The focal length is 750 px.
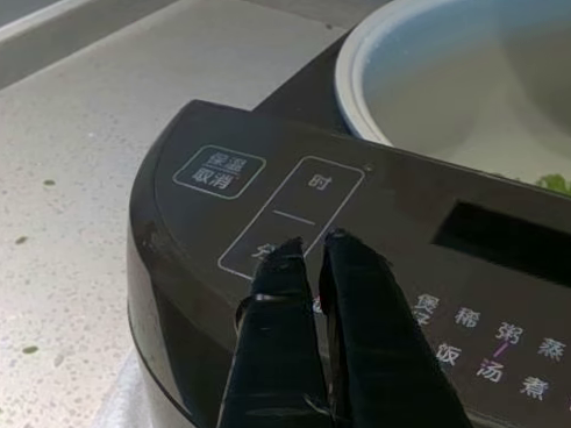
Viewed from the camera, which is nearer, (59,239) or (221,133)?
(221,133)

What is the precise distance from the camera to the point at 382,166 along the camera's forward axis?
198mm

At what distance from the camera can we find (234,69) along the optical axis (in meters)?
0.586

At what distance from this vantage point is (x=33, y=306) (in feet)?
1.294

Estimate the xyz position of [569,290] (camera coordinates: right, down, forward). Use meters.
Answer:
(0.061, 0.017, 0.161)

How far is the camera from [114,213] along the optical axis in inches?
17.93

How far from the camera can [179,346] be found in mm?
166

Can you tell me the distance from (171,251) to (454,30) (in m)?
0.225

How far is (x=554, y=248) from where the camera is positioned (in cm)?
17.2

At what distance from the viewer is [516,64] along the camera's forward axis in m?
0.374

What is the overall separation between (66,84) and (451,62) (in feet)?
1.066

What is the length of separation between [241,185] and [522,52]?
231mm

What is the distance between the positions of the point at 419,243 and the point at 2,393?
256mm

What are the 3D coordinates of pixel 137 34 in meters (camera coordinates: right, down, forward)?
(-0.123, -0.147, 0.634)

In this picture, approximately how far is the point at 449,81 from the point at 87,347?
0.219 metres

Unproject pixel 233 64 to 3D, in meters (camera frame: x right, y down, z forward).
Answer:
(-0.041, -0.114, 0.592)

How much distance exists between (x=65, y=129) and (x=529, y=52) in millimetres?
311

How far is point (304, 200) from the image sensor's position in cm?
18.7

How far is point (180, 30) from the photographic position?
25.05 inches
